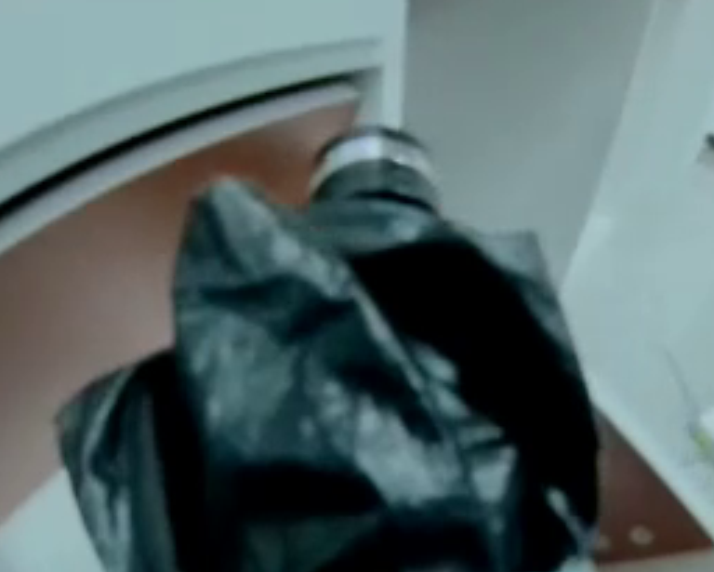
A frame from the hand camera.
Relative to the camera, point (x=107, y=99) sits at a depth of ten centimetres.
Between point (x=637, y=344) and point (x=676, y=227), the lens is nearest to point (x=637, y=344).
Measured in 3D, the distance from point (x=107, y=99) to point (x=614, y=498) is twenty-six centimetres.
Measured from the camera, point (x=693, y=355) is sixty-seven centimetres away.
A string stretched from point (x=637, y=344) to point (x=561, y=274) would measure twenty centimetres.
